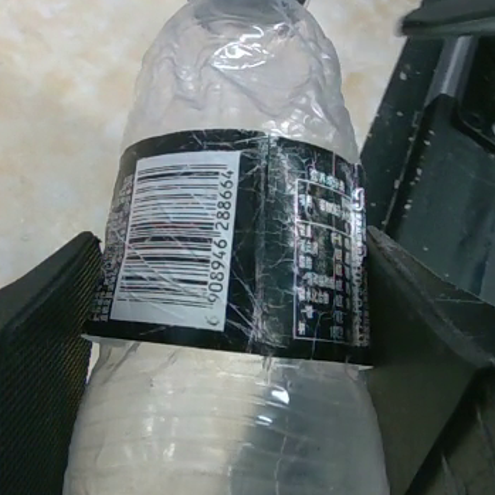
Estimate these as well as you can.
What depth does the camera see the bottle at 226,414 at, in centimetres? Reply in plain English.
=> The camera sees the bottle at 226,414 at a depth of 9.8 cm.
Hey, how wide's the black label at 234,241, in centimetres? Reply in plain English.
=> A grasp on the black label at 234,241 requires a jaw opening of about 5.0 cm.
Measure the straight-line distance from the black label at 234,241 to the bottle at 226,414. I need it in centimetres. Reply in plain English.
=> The vector from the black label at 234,241 to the bottle at 226,414 has a length of 2.9 cm.
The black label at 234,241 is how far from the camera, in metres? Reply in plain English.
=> Seen from the camera, the black label at 234,241 lies at a depth of 0.109 m.
